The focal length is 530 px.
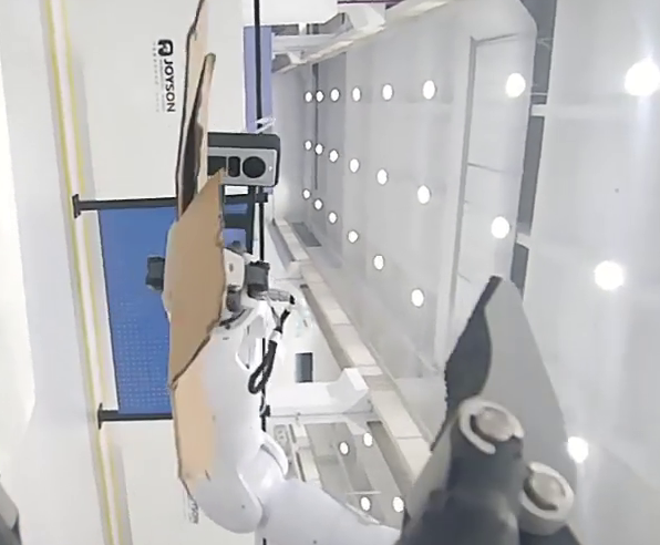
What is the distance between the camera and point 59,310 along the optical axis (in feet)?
8.68

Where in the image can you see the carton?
[191,372]

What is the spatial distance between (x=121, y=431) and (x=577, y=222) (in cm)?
428.9

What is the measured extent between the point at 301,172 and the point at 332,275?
5.338 feet

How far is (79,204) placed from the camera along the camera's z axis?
2946mm

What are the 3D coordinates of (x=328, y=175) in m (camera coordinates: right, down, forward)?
(-0.029, -1.458, 8.143)

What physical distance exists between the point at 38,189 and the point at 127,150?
0.73m

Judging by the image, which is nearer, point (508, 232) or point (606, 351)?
point (606, 351)

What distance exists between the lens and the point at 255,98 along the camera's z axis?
10.497 ft

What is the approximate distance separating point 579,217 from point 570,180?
357 mm

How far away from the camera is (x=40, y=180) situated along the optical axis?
7.922ft

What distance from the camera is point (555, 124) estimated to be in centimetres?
540.6

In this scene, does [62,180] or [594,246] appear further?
[594,246]

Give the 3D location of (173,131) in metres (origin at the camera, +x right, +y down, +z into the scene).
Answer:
(-0.908, -0.835, 2.999)

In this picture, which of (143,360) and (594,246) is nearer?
(143,360)

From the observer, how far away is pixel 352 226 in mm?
8167

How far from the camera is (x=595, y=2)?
501.9 cm

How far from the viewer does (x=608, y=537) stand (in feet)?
16.23
